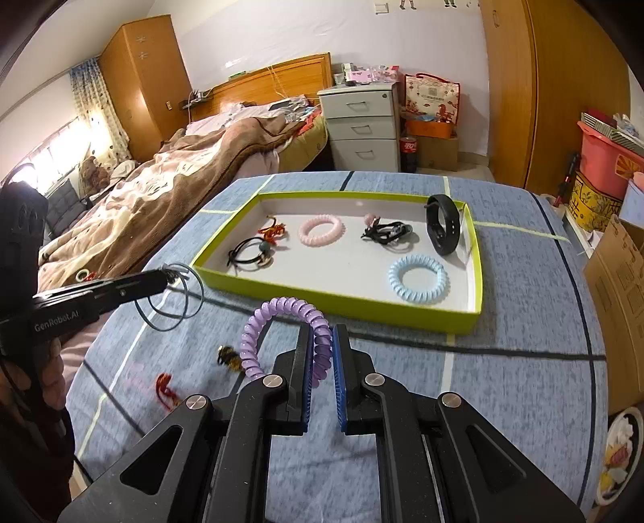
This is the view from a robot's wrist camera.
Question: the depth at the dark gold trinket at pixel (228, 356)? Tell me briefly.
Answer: Close to 19.0 cm.

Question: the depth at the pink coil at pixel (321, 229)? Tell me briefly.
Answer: Close to 29.7 cm.

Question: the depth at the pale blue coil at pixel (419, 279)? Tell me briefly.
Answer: Close to 21.7 cm.

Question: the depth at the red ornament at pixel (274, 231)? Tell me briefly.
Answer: Close to 30.0 cm.

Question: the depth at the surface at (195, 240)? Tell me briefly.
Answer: Close to 34.5 cm.

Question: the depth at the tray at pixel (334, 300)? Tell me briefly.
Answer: Close to 19.0 cm.

